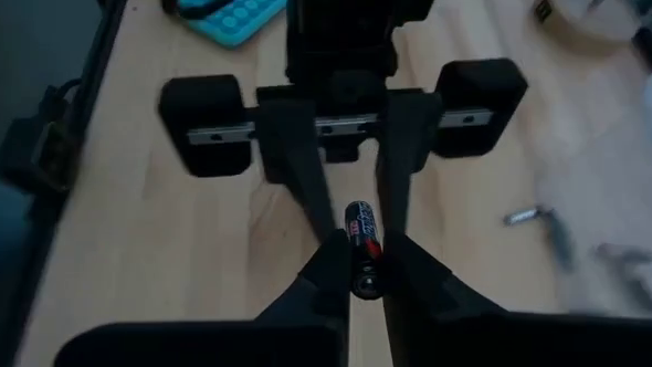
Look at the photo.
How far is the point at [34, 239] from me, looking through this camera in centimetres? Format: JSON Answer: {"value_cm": 27.2}
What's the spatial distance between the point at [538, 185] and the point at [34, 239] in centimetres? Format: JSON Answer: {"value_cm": 46.9}
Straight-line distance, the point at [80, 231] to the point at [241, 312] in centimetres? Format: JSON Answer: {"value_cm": 14.3}
